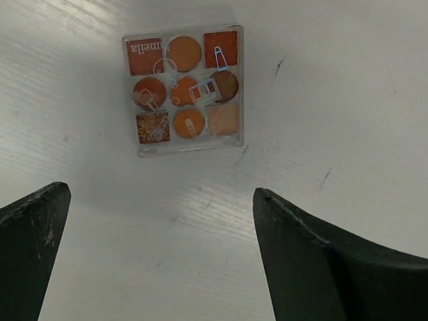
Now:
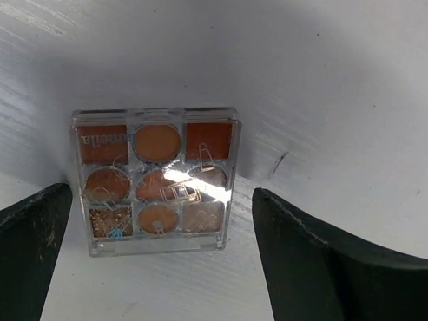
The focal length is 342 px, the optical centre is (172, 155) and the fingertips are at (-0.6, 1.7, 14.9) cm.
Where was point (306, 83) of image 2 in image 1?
[287, 2]
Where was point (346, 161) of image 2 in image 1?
[330, 67]
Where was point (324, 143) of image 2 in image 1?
[310, 51]
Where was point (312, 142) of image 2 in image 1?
[300, 51]
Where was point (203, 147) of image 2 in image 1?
[218, 50]
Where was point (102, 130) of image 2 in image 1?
[145, 41]
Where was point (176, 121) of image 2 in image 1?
[196, 33]
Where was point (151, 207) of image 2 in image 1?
[183, 110]
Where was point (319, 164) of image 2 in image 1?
[308, 70]
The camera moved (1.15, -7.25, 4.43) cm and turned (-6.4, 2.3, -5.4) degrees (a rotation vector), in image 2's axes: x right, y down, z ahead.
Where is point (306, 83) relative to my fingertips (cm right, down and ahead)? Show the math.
Match in image 1: (287, 2)
Lens distortion: small
With the camera's turn undone = (287, 2) rotated by (6.4, -2.3, 5.4) degrees = (294, -32)
Shift in y = -32 - 83 = -115 px
Pixels from centre = -32 - 155 = -187 px
Depth = (focal length × move down - pixels from centre × move ahead) / shift = (342 × (-7.25) - (-187) × 4.43) / (-115) = (-2479.5 - (-828.41)) / (-115) = -1651.09 / (-115) = 14.4 cm
Right of the camera = (x - centre x) × depth / focal length = (306 - 172) × 14.4 / 342 = 5.6 cm
Down from the camera = (y - centre y) × depth / focal length = (83 - 155) × 14.4 / 342 = -3.0 cm
Offset = (right, down, depth) - fingertips = (5.6, -3.0, 14.4) - (-0.6, 1.7, 14.9) = (6.2, -4.7, -0.5) cm
Is that point where the fingertips would close? no
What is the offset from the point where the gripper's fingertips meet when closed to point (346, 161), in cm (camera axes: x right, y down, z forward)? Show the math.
Match in image 1: (330, 67)
Lens distortion: small
With the camera's turn undone = (330, 67) rotated by (6.4, -2.3, 5.4) degrees = (328, 42)
Shift in y = 42 - 161 = -119 px
Pixels from centre = 42 - 155 = -113 px
Depth = (focal length × move down - pixels from centre × move ahead) / shift = (342 × (-7.25) - (-113) × 4.43) / (-119) = (-2479.5 - (-500.59)) / (-119) = -1978.91 / (-119) = 16.6 cm
Right of the camera = (x - centre x) × depth / focal length = (346 - 172) × 16.6 / 342 = 8.4 cm
Down from the camera = (y - centre y) × depth / focal length = (161 - 155) × 16.6 / 342 = 0.3 cm
Offset = (right, down, depth) - fingertips = (8.4, 0.3, 16.6) - (-0.6, 1.7, 14.9) = (9.0, -1.4, 1.7) cm
Is that point where the fingertips would close? no
